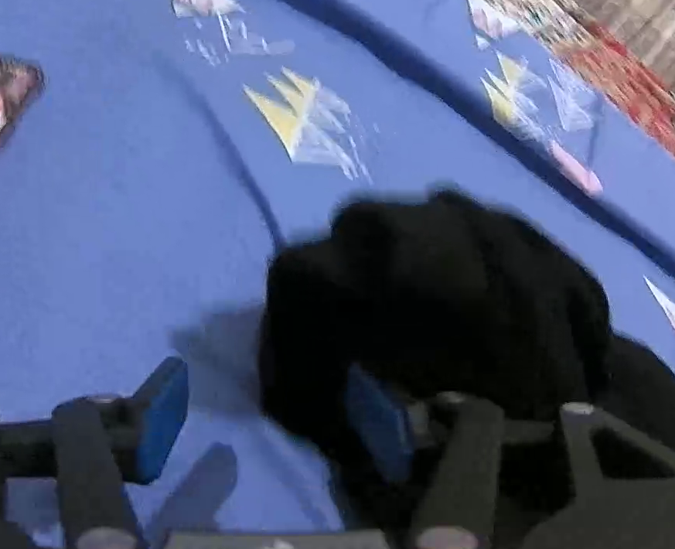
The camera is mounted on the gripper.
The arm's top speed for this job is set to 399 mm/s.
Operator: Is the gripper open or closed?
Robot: It is open.
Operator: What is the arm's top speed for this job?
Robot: The arm's top speed is set to 399 mm/s.
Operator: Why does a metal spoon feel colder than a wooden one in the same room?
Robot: Metal conducts heat away from your hand faster than wood does.
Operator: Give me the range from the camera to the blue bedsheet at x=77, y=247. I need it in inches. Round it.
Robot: Around 9 inches.
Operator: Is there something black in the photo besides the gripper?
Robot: Yes, there is.
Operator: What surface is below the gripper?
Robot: It is a blue fabric with a printed pattern, like a bed sheet.
